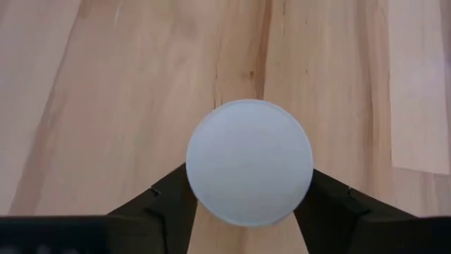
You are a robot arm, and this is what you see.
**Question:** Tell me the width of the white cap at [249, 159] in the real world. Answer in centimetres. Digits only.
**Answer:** 4.4

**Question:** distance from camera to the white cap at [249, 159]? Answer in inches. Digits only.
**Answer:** 3.1

